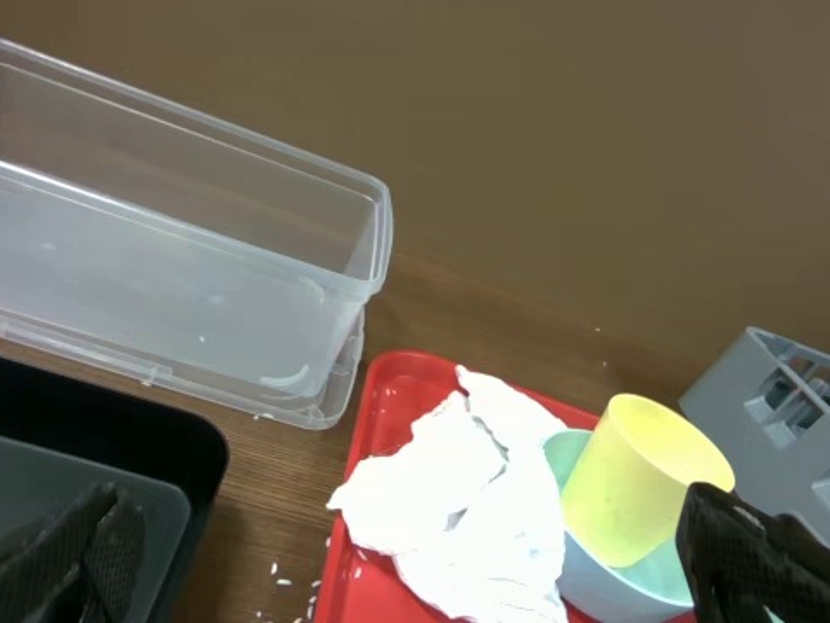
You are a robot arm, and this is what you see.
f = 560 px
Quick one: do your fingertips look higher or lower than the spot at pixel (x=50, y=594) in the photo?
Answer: In the photo, the fingertips appear higher than the spot at pixel (x=50, y=594).
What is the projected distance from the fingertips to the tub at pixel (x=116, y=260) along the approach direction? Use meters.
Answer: Measured along the approach axis, the fingertips are short of the tub at pixel (x=116, y=260) by 0.210 m.
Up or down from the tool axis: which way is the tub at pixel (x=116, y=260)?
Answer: For pointing at the tub at pixel (x=116, y=260), the required vertical shift in the end effector's frame is down.
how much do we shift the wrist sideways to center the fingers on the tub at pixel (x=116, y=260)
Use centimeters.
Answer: To be in line with the tub at pixel (x=116, y=260), the fingertips should slide 15.8 cm to the left.
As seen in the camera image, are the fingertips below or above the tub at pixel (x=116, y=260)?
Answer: The fingertips appear below the tub at pixel (x=116, y=260) in the camera image.
